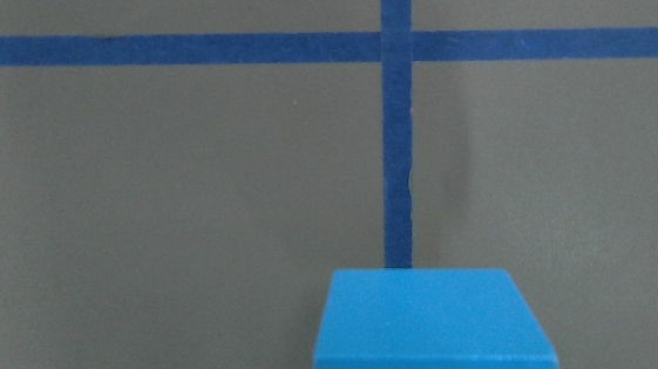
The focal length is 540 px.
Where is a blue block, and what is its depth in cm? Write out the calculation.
Position in the image: (411, 332)
Endpoints: (319, 333), (543, 333)
Span in pixels = 543 − 319 = 224 px
Actual span ≈ 5.1 cm
Depth = focal length × actual span / span in pixels = 540 × 5.1 / 224 = 12.3 cm
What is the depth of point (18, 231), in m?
0.191
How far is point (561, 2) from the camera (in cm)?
17.7
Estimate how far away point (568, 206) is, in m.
0.188
